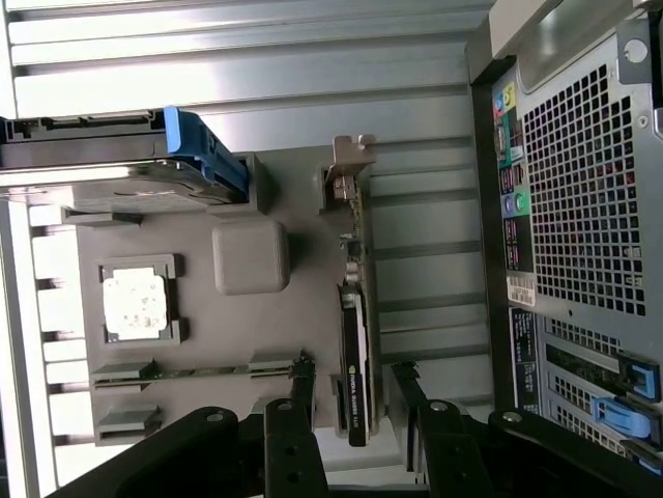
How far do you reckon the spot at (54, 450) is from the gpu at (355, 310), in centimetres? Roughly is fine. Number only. 27
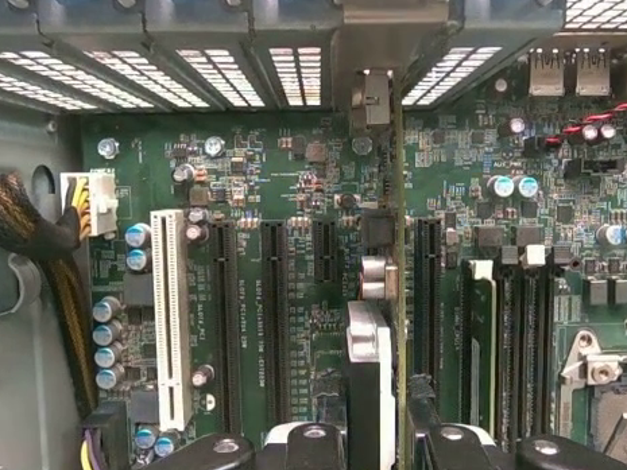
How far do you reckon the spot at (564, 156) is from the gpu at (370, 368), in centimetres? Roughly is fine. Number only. 13
